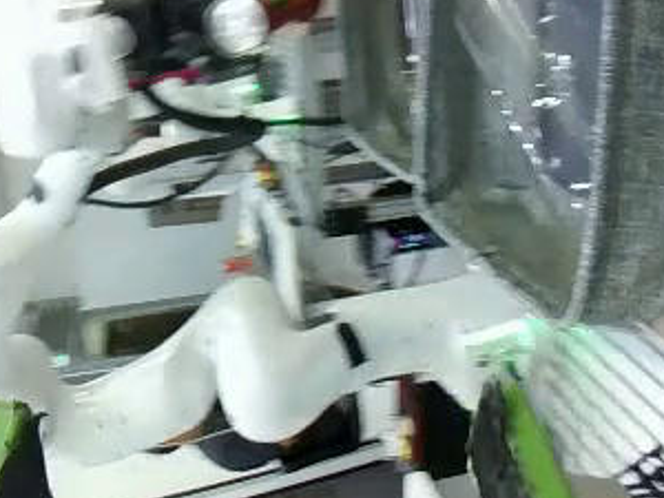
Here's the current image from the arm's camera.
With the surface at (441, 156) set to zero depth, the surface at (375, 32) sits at 28.6 cm.
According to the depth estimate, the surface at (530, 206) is 60.4 cm from the camera.
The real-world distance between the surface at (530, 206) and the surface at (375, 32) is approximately 39.5 cm.
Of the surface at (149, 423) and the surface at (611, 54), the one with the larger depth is the surface at (149, 423).
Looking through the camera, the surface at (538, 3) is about 57.7 cm away.
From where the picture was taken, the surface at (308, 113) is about 226.1 cm away.
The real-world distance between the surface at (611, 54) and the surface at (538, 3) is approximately 26.5 cm.
